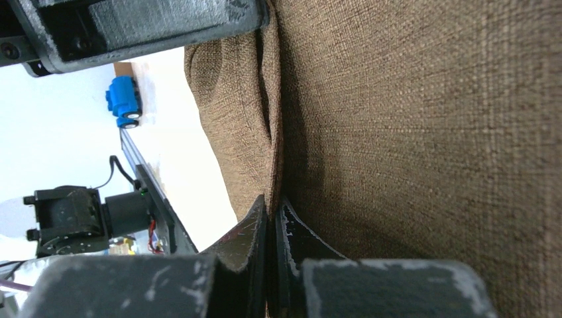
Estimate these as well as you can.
### is point (441, 89) nearer to camera compared to point (356, 193)
yes

### distance from camera to point (148, 267)? Don't use digits.
three centimetres

### What distance separates point (411, 118) from the camera? Don't use digits.
nine centimetres

### Is point (79, 67) nearer to the camera than point (171, 53), or the other way round?
point (79, 67)

### How far back from the lens is point (384, 34)? Don't use digits.
nine centimetres

### I want to know how far point (384, 34) is from point (171, 53). Don't use digits.
twenty-four centimetres

